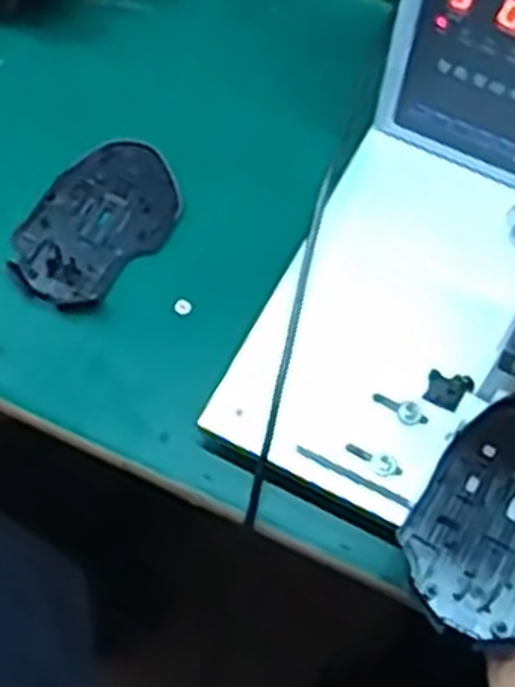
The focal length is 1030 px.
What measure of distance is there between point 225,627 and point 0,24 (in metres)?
0.643

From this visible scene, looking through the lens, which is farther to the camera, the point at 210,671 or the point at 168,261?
the point at 210,671

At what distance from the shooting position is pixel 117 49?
2.141 feet

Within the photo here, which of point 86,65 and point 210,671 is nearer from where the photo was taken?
point 86,65

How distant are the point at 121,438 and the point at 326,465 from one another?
113 mm

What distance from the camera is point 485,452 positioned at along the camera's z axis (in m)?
0.468

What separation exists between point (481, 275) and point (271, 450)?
0.161 m

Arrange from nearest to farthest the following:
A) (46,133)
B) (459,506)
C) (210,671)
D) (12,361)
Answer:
1. (459,506)
2. (12,361)
3. (46,133)
4. (210,671)

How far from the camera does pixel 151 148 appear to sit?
0.607 metres

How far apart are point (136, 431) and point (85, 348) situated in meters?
0.057

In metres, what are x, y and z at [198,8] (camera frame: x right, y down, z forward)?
(-0.039, -0.218, 0.671)

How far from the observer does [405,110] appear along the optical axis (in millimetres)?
570

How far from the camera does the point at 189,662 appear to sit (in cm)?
105.9

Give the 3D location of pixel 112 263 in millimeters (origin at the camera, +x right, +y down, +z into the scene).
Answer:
(-82, -45, 580)

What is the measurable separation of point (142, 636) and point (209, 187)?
2.076 ft

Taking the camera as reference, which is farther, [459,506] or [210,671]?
[210,671]

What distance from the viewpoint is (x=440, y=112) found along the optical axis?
21.77 inches

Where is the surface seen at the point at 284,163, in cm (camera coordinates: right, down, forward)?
(1.6, -10.6, 61.2)

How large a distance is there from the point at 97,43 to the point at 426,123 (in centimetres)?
22.4

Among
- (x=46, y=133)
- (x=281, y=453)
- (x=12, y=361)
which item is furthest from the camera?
(x=46, y=133)

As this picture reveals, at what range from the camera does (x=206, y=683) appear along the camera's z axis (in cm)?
104.0

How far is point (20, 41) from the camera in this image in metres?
0.643

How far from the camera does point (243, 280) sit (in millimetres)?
572
